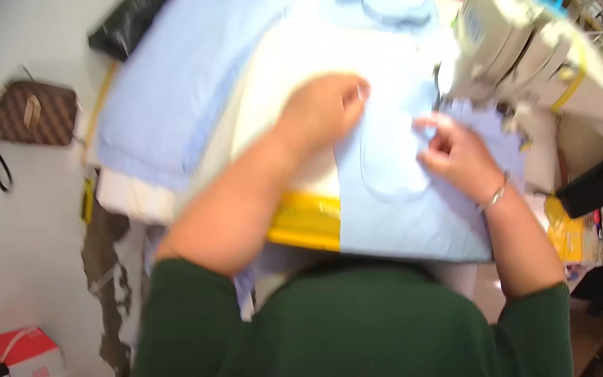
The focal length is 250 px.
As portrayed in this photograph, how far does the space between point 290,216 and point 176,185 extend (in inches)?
6.78

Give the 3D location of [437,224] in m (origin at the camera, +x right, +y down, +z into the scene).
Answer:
(0.176, 0.046, 0.283)

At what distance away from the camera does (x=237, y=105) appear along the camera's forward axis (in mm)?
347

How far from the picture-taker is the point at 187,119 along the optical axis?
12.71 inches

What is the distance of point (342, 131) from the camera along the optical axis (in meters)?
0.260

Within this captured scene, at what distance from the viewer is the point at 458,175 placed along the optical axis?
23.3cm

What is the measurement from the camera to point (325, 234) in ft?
0.988

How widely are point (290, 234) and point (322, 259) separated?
0.121 m

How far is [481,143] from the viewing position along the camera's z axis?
0.731 ft

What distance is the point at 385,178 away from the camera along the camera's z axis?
0.301 m

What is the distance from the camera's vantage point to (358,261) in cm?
39.0

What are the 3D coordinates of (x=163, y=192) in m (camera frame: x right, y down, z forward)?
(-0.208, 0.005, 0.331)

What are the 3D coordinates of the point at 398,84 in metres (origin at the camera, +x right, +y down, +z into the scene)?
(0.144, -0.157, 0.325)

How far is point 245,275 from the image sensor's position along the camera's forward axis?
0.580 m
